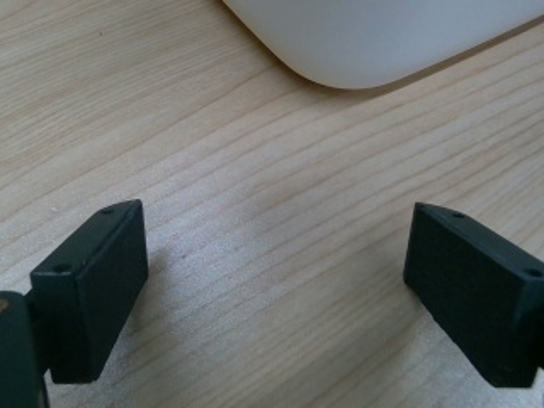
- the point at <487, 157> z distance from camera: 0.132 m.
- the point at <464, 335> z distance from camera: 0.072 m.
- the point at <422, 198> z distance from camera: 0.122 m.
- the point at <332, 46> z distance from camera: 0.119 m.
